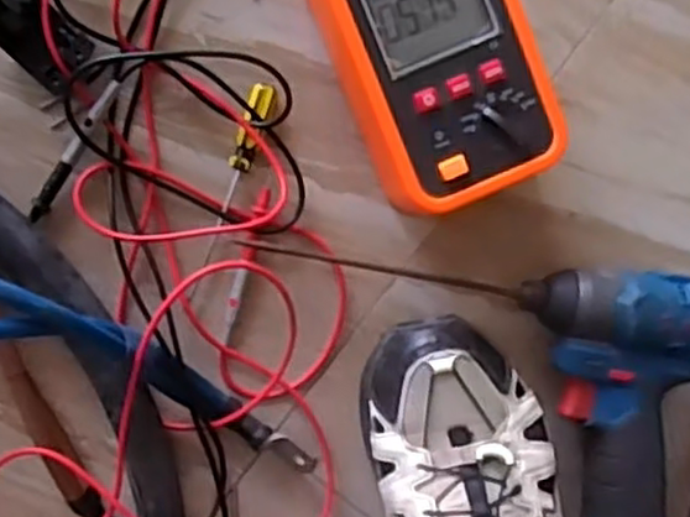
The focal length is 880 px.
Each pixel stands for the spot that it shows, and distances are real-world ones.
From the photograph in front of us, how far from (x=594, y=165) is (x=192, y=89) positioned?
0.265 metres

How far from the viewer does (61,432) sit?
0.525m

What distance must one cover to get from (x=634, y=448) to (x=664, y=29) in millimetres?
268

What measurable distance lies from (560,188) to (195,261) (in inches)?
9.50

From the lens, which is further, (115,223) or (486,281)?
(486,281)

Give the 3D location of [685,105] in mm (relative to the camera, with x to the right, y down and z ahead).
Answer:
(219, -98, 597)

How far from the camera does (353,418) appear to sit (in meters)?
0.566

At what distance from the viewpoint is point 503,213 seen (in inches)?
22.51

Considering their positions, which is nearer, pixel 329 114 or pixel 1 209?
pixel 1 209

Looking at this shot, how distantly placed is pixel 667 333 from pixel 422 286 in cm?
14.8

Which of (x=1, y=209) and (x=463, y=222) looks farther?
(x=463, y=222)

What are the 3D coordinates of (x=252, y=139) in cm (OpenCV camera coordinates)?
(-5.6, -7.2, 53.0)

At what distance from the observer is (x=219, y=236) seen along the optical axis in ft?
1.758

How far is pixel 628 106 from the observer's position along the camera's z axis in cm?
59.2

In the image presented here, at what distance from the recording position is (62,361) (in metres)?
0.532

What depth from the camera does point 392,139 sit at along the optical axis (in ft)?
1.648

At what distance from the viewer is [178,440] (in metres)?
0.549

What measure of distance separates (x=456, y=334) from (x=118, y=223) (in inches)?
8.40

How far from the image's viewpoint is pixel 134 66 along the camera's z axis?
52.6 cm

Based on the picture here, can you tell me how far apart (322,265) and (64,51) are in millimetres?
200

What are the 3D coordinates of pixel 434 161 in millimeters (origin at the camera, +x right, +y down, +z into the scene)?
(49, -54, 503)
